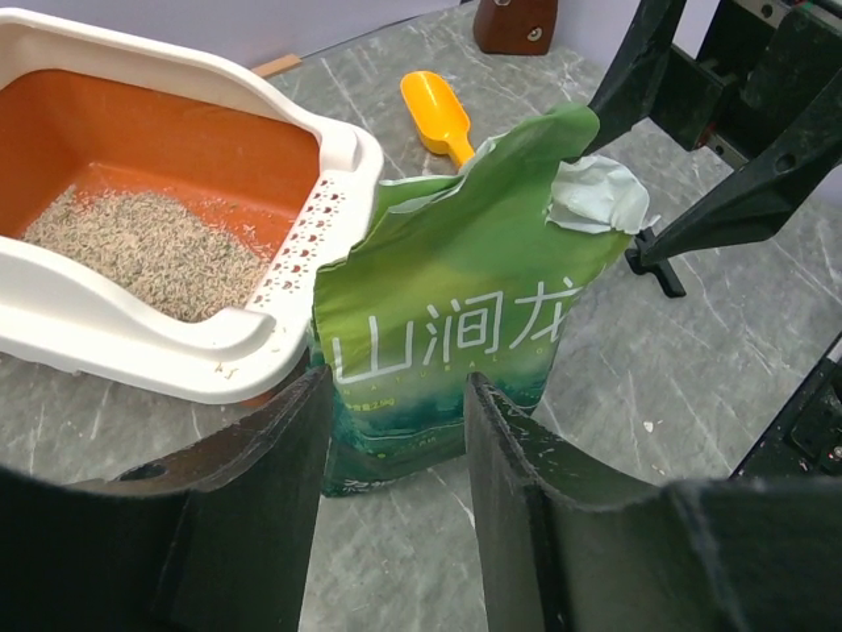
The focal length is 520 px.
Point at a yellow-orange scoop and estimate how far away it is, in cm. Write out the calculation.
Position in the image: (442, 124)
Opposite edges: (417, 129), (462, 106)
Size in pixels = √((462 - 417)² + (129 - 106)²) = 51 px
True size ≈ 6.0 cm
Distance = focal length × true size / size in pixels = 520 × 6.0 / 51 = 61.2 cm
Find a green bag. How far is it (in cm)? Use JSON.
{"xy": [463, 282], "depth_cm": 25.6}
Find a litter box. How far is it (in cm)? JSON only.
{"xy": [107, 111], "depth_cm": 51.1}
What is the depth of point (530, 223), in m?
0.254
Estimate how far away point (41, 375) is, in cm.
43.8
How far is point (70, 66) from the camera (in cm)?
47.5
